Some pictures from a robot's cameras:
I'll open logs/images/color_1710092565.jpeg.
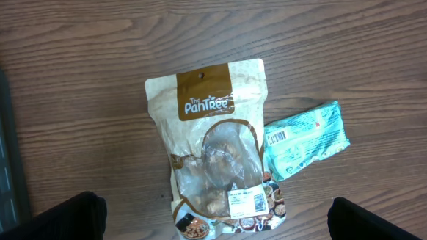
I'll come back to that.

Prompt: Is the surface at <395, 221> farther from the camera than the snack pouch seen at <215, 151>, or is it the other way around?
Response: the surface at <395, 221>

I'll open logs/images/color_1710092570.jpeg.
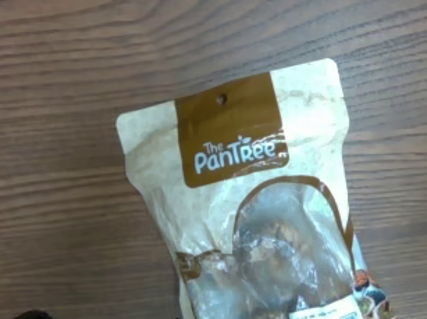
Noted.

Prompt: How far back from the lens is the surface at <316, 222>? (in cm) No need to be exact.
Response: 30 centimeters

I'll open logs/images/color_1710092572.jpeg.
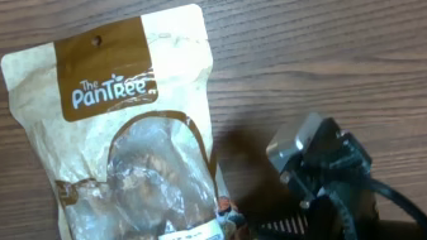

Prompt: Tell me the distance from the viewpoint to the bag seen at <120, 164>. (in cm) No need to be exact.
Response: 29 centimeters

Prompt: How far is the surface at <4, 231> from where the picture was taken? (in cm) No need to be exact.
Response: 30 centimeters

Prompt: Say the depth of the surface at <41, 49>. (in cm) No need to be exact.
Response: 30 centimeters

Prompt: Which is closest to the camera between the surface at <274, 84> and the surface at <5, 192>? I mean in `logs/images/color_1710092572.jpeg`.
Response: the surface at <5, 192>

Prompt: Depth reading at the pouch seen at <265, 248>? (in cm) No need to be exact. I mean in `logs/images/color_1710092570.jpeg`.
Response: 30 centimeters

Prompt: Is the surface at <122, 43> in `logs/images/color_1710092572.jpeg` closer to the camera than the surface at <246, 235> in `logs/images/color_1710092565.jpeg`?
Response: yep

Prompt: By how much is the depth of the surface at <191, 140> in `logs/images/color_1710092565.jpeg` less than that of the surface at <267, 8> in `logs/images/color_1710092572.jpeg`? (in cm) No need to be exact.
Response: 5 centimeters

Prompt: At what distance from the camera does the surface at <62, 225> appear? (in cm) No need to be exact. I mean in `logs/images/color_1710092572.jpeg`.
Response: 31 centimeters

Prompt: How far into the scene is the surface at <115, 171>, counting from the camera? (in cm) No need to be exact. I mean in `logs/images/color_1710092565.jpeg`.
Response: 32 centimeters

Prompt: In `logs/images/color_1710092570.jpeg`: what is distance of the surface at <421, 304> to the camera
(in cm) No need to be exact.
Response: 32 centimeters

